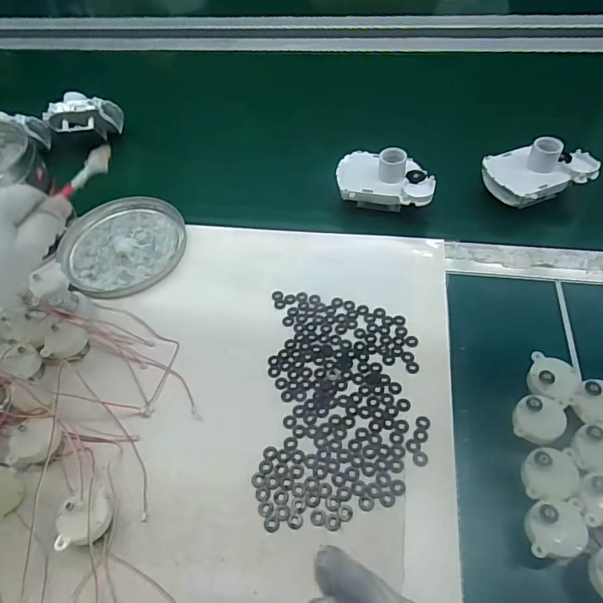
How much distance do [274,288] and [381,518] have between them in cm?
21.7

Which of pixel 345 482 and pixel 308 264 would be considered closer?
pixel 345 482

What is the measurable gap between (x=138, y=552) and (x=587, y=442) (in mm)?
309

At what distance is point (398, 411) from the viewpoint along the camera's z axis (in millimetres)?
354

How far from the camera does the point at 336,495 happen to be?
32.1 cm

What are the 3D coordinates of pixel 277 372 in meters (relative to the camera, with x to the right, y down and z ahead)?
(-0.020, 0.059, 0.382)

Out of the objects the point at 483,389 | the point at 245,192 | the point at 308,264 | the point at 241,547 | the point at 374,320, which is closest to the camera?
the point at 241,547

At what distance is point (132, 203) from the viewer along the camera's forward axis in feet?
1.684

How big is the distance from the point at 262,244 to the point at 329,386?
6.76 inches

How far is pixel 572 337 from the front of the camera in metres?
0.381

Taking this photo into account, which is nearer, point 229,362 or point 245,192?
point 229,362

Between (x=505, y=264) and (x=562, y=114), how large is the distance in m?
0.449

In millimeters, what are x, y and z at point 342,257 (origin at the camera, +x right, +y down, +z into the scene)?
(40, -43, 449)

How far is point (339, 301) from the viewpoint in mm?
420

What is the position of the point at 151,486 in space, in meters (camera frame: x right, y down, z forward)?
(-0.109, 0.134, 0.333)

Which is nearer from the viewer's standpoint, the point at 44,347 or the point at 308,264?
the point at 44,347

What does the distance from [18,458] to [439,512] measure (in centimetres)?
29.9

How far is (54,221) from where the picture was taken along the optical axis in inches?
13.03

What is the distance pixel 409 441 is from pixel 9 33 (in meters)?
0.957

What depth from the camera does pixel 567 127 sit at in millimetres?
734

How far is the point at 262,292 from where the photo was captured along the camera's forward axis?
1.423 ft

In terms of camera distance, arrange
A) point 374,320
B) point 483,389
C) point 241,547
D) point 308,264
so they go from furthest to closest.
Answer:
point 308,264 > point 374,320 > point 483,389 > point 241,547

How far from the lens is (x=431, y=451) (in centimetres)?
33.4
